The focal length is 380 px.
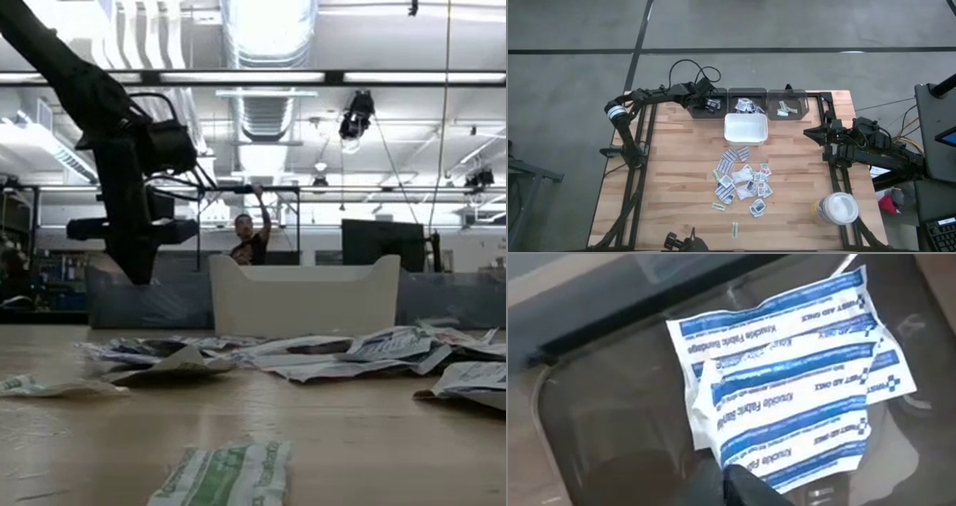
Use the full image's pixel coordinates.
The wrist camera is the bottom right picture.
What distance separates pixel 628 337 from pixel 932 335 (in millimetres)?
131

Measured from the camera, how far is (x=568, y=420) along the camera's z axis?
16.1cm

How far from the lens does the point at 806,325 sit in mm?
169

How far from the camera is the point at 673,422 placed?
162 mm

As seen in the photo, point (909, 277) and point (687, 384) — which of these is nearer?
point (687, 384)

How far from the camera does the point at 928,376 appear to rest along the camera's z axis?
0.17 m

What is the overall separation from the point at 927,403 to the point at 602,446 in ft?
0.46

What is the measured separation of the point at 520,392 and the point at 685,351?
75mm

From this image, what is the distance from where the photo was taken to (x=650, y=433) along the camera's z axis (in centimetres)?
16.2

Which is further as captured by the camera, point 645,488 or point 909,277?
point 909,277

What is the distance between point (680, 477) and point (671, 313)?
7.1 centimetres

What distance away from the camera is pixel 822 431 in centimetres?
16.0

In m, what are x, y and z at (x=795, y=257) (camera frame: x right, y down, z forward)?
(0.027, -0.054, 0.177)

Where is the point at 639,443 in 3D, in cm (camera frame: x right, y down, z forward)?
(-4.0, 2.7, 16.1)

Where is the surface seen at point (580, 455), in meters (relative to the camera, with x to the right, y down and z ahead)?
(-0.067, 0.033, 0.160)

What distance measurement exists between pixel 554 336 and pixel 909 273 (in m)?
0.15

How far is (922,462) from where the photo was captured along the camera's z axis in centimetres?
16.6

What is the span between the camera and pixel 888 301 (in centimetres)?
17.5

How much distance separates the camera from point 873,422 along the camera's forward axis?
0.17 meters

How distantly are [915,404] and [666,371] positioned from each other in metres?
0.11
